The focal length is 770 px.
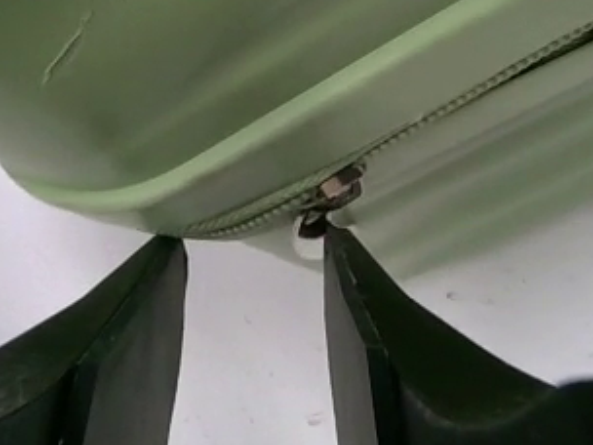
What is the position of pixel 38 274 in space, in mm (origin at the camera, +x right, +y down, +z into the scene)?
(-112, 22, 334)

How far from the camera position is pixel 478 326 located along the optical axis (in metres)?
0.240

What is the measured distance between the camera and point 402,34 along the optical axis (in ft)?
0.339

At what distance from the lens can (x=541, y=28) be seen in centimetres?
10.9

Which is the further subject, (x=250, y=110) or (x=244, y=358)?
(x=244, y=358)

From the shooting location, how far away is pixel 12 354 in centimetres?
8.9

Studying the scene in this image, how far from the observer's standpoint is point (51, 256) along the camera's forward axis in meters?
0.333

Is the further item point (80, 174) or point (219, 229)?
point (219, 229)

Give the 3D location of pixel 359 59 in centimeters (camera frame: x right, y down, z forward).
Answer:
(0.9, -2.3, 10.5)

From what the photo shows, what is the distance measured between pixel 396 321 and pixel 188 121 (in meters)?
0.040

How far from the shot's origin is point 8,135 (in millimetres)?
104

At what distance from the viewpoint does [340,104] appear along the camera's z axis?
10.8 cm

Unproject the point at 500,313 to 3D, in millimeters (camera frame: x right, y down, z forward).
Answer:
(62, 27, 238)

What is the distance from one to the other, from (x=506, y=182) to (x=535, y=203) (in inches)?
0.43

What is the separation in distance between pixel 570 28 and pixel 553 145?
0.130 meters

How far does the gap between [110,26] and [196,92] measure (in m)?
0.018

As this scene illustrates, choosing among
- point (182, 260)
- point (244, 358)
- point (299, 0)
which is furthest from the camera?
point (244, 358)

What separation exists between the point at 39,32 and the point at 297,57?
1.33 inches

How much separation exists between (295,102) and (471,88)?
0.100ft

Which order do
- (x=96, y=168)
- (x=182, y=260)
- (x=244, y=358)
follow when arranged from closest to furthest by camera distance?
(x=96, y=168), (x=182, y=260), (x=244, y=358)

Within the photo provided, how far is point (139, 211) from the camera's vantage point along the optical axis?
0.123 metres

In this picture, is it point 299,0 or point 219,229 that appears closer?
point 299,0

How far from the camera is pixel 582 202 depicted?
0.234 metres
